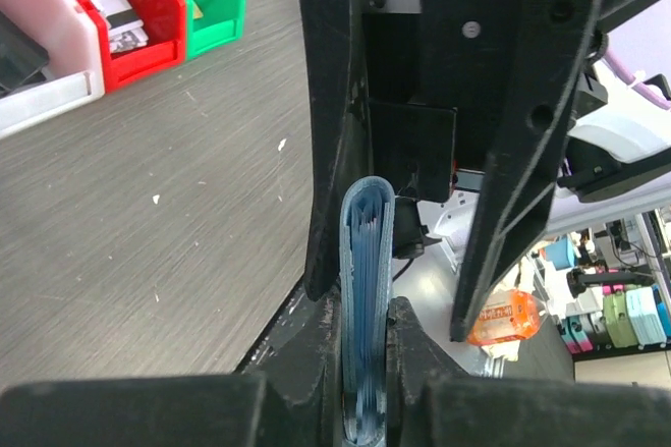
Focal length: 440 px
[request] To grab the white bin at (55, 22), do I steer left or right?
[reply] left
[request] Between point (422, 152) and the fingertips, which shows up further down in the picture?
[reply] the fingertips
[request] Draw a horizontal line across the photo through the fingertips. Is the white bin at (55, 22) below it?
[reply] no
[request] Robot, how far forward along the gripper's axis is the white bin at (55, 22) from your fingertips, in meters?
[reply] 0.304
